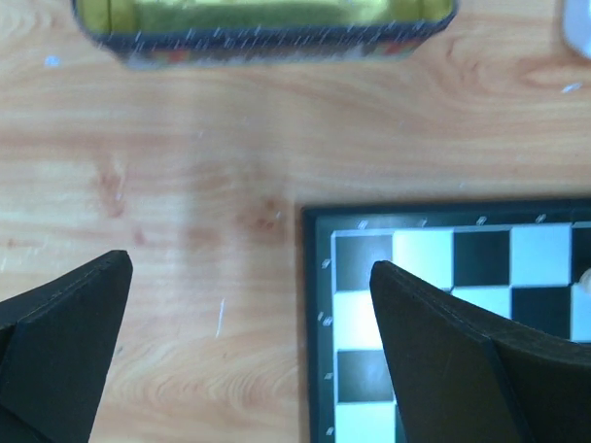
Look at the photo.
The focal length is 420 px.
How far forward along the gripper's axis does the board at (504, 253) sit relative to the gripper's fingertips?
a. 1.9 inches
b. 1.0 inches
a
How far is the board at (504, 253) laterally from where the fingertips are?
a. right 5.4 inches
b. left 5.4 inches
a
